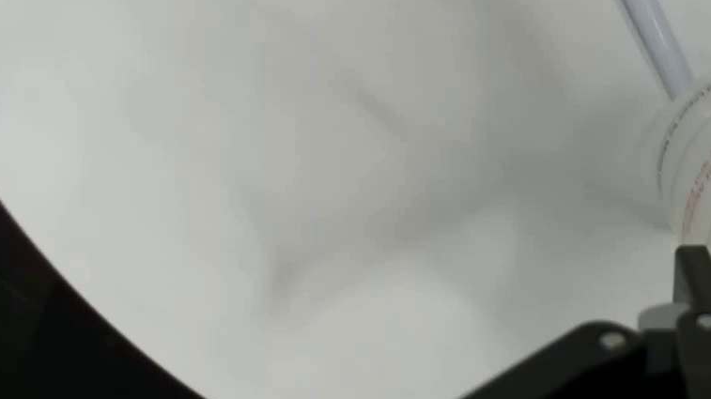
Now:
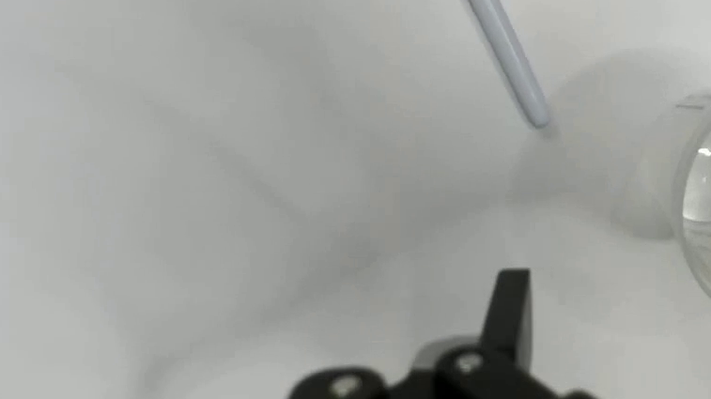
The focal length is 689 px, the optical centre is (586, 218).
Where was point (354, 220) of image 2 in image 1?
[520, 248]
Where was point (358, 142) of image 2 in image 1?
[524, 174]
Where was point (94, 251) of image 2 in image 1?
[289, 275]
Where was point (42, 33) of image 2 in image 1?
[238, 79]
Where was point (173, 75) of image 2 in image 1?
[352, 114]
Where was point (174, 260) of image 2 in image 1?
[357, 284]
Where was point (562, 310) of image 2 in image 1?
out of view
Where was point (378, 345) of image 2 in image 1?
hidden
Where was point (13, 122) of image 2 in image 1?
[217, 161]
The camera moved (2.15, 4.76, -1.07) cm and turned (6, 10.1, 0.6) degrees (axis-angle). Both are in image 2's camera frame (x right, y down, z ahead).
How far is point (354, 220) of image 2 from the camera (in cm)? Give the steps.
Same point in image 1: (520, 248)
Lens distortion: small
Without the rotation = (520, 248) rotated by (-6, -10.1, -0.6) degrees = (393, 325)
Disparity in y = 325 - 220 = 105 px
Pixels from centre = 325 - 218 = 107 px
Depth = (focal length × move down - pixels from centre × move ahead) / disparity = (689 × 4.76 - 107 × (-1.07)) / 105 = (3279.64 - (-114.49)) / 105 = 3394.13 / 105 = 32.3 cm
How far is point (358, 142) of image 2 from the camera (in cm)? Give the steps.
Same point in image 1: (524, 174)
Lens distortion: small
Without the rotation = (524, 174) rotated by (-6, -10.1, -0.6) degrees = (398, 247)
Disparity in y = 247 - 142 = 105 px
Pixels from centre = 247 - 218 = 29 px
Depth = (focal length × move down - pixels from centre × move ahead) / disparity = (689 × 4.76 - 29 × (-1.07)) / 105 = (3279.64 - (-31.03)) / 105 = 3310.67 / 105 = 31.5 cm
